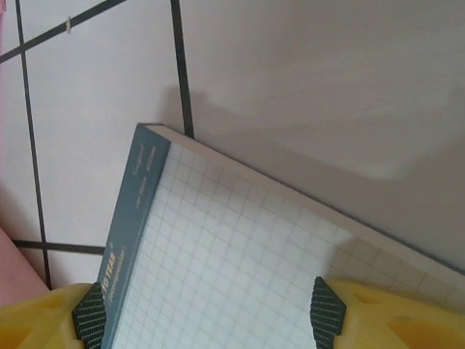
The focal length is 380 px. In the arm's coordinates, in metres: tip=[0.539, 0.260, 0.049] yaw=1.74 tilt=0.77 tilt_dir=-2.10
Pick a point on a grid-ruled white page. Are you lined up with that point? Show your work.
Grid-ruled white page: pixel (232, 255)
Going straight down, the gripper lands at: (251, 279)
Offset right in the picture ~ -0.006 m
Offset up in the picture ~ 0.006 m
Picture right, in the arm's axes = (cos(yaw), sin(yaw)) = (cos(1.74), sin(1.74)) = (-0.168, 0.986)
Picture up, in the arm's axes = (-sin(yaw), cos(yaw)) = (-0.986, -0.168)
Move = offset right * picture right + offset up * picture up = -0.006 * (-0.168, 0.986) + 0.006 * (-0.986, -0.168) = (-0.005, -0.007) m
Target = tip + move = (0.539, 0.260) + (-0.005, -0.007) = (0.534, 0.253) m
Length of the move = sqrt((-0.005)**2 + (-0.007)**2) = 0.009 m
Lined up (within 0.02 m)? 0.009 < 0.02, so yes
